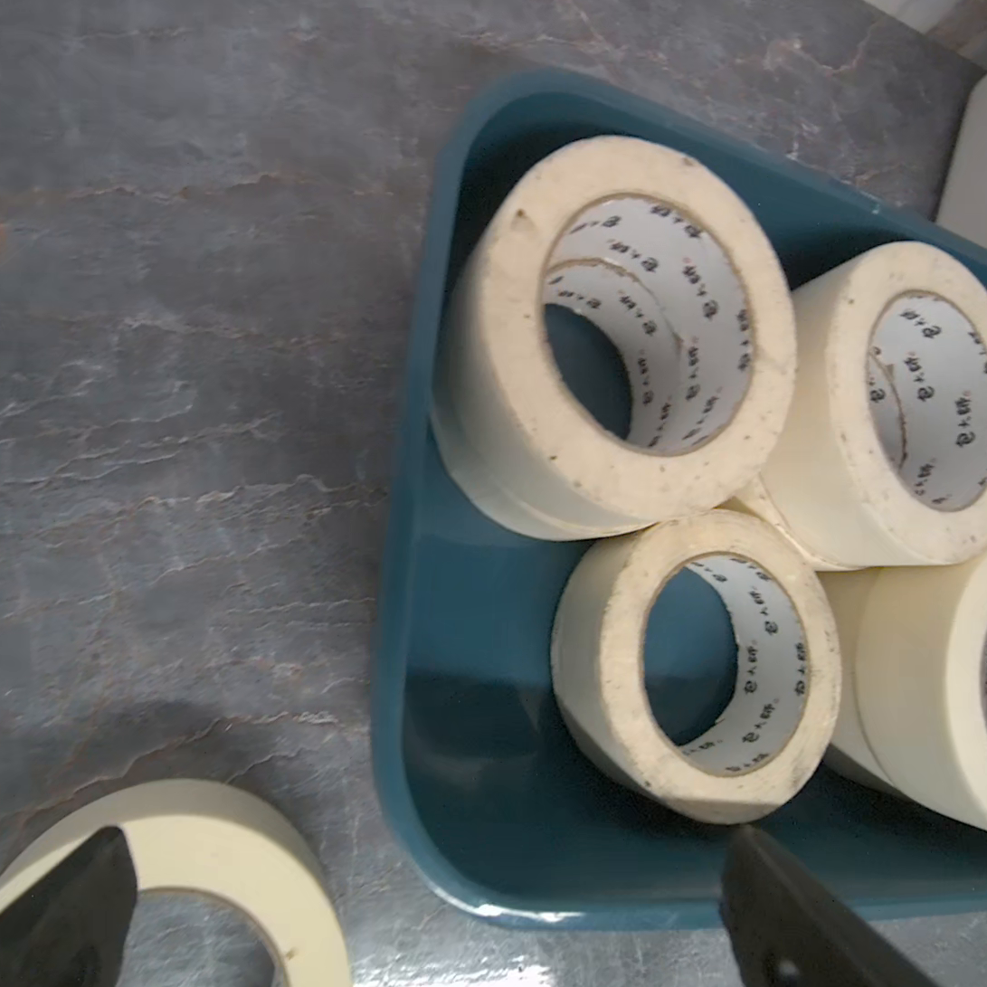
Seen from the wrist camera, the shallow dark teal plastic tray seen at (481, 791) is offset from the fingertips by 2.3 centimetres to the right.
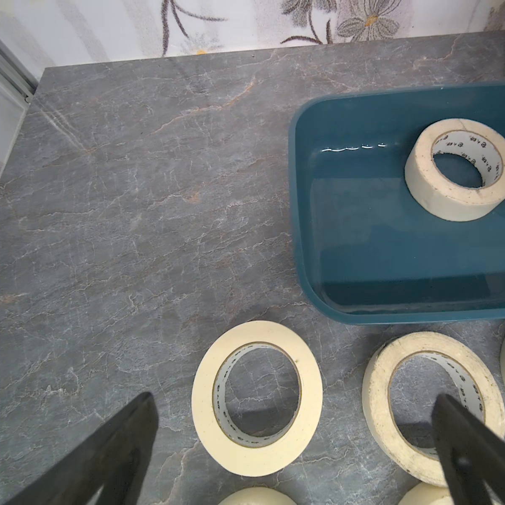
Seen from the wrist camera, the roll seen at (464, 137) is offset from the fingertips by 21.2 centimetres to the right.
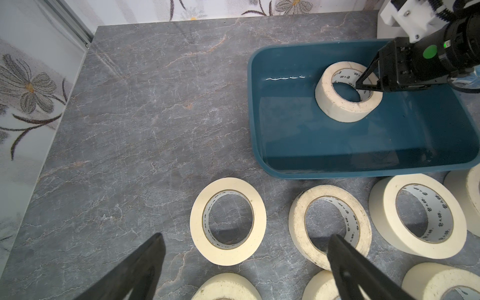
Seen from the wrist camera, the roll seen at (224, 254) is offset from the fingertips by 2.8 centimetres to the left.
